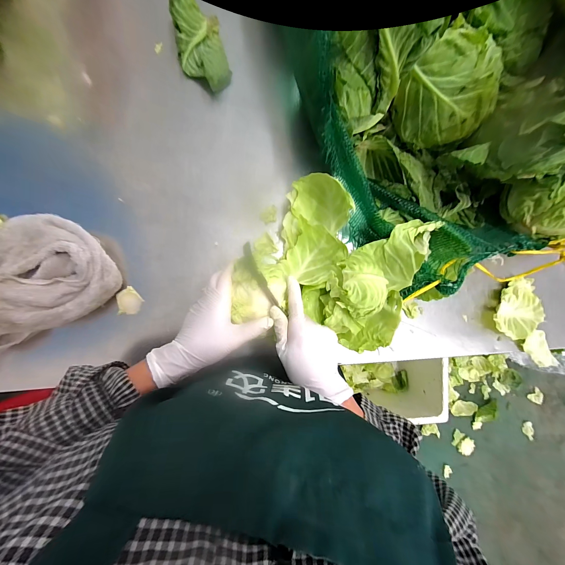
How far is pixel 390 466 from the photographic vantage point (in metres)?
0.21

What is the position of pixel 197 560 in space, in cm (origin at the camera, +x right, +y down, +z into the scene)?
(-4.2, 13.7, 12.8)

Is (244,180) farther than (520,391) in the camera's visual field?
No

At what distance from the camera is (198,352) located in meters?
0.29

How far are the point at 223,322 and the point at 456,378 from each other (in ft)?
4.70

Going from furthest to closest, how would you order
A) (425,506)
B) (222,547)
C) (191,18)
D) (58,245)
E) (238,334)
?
(191,18)
(58,245)
(238,334)
(425,506)
(222,547)

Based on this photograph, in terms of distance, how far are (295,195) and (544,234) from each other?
0.41m

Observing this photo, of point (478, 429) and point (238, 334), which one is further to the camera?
point (478, 429)

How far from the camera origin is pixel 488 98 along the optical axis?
367 mm

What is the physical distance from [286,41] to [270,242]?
15.94 inches

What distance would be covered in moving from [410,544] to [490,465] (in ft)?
5.48

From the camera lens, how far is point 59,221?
354 mm

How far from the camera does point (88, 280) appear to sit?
377 millimetres

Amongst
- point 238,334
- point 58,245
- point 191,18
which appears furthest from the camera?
point 191,18

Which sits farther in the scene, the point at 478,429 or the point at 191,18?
the point at 478,429

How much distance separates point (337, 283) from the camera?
1.298 ft

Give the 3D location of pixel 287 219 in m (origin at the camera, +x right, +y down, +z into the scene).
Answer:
(0.008, -0.105, 0.431)

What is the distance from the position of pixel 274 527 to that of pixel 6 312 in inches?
16.05

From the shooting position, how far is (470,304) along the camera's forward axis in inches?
18.93

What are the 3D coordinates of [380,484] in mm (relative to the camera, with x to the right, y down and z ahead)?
(73, 151, 194)

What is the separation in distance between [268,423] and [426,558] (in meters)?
0.13

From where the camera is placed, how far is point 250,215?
0.44 metres

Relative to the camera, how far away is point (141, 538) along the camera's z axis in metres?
0.13
